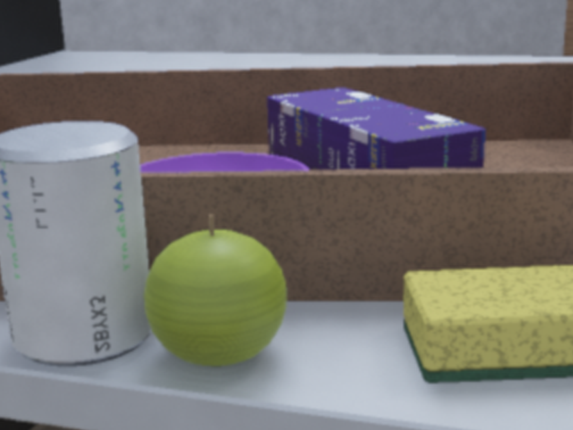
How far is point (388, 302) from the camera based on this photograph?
523 mm

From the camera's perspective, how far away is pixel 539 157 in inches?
32.20

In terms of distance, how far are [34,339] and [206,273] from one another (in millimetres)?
99

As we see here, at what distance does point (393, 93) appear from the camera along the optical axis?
34.59 inches

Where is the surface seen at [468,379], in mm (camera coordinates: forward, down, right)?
(427, 77, 85)

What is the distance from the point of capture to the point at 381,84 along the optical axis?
0.877m

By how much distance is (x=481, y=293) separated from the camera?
0.448m

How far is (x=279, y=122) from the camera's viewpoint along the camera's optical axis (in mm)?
756

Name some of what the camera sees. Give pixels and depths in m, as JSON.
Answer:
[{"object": "can", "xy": [70, 239], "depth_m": 0.432}, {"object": "sponge", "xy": [520, 323], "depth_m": 0.420}]

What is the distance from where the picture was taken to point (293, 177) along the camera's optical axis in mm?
505

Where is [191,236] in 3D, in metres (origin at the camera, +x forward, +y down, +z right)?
(0.446, 0.010, -0.046)

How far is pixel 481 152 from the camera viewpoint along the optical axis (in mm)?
631
